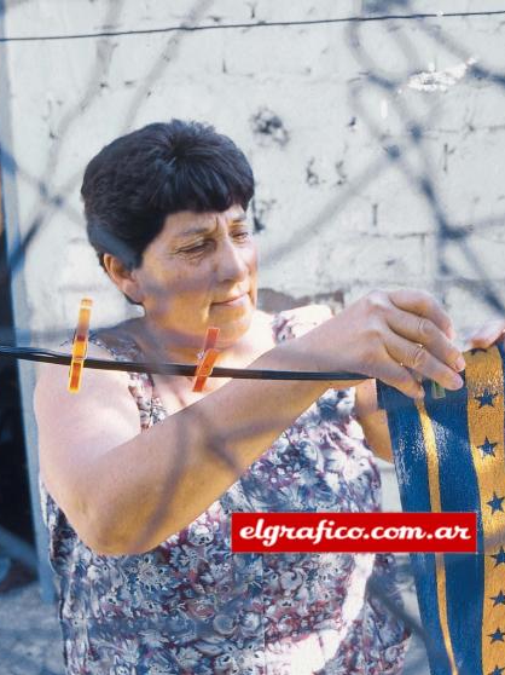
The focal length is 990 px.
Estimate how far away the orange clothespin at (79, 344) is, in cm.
88.6
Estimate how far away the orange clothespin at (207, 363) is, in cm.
82.9
